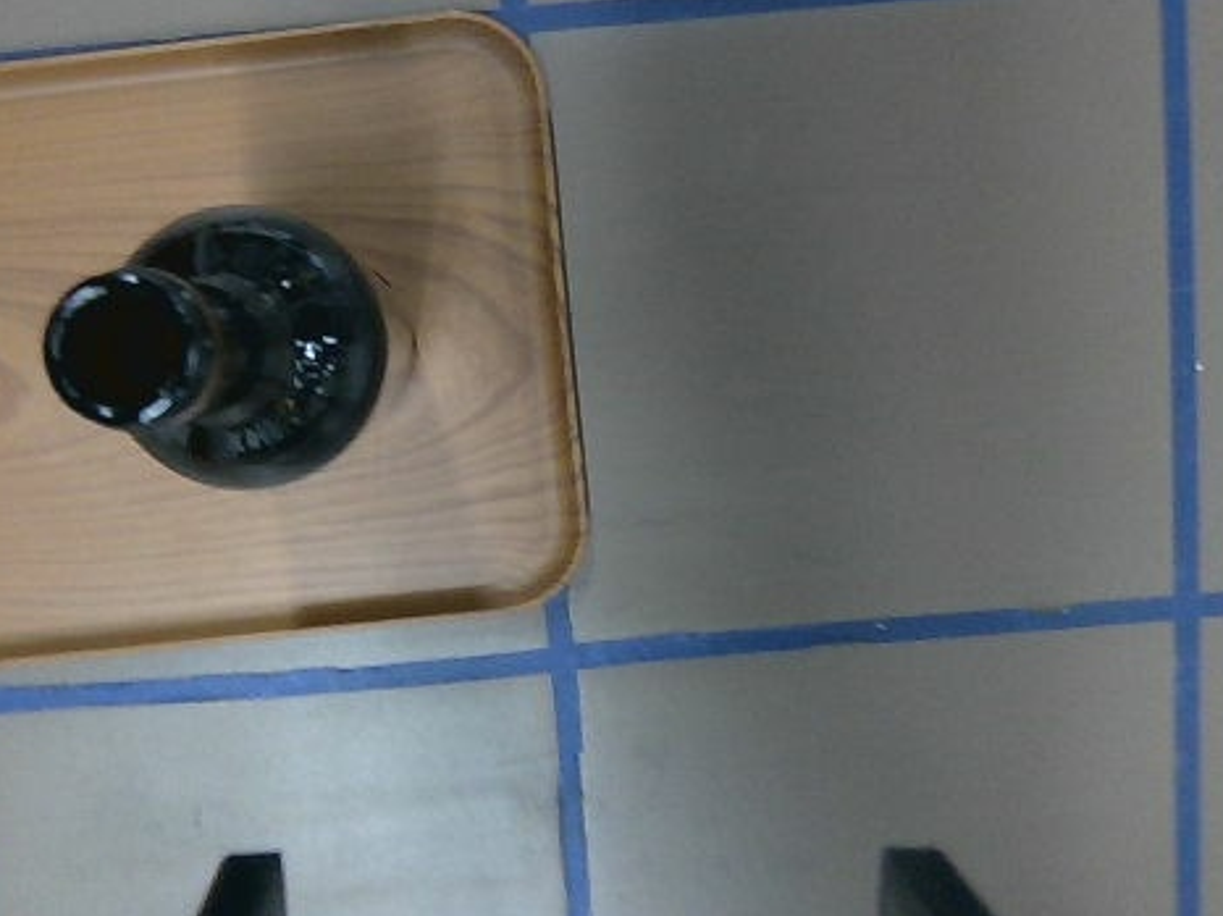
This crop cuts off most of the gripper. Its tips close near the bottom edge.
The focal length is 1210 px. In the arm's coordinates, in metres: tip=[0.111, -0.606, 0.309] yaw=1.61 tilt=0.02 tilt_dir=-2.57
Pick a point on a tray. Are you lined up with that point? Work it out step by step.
Tray: pixel (423, 171)
Where the gripper would land: (524, 544)
Offset right in the image ≈ -0.036 m
Offset up in the image ≈ 0.140 m
Image right, in the arm's axes = (cos(yaw), sin(yaw)) = (cos(1.61), sin(1.61)) = (-0.039, 0.999)
Image up, in the arm's axes = (-sin(yaw), cos(yaw)) = (-0.999, -0.039)
Move = offset right × image right + offset up × image up = -0.036 × (-0.039, 0.999) + 0.140 × (-0.999, -0.039) = (-0.138, -0.041) m
Target = tip + move = (0.111, -0.606) + (-0.138, -0.041) = (-0.027, -0.647) m
Distance to move = √((-0.138)² + (-0.041)²) = 0.144 m
Lined up (within 0.02 m)? 0.144 ≥ 0.02, so no
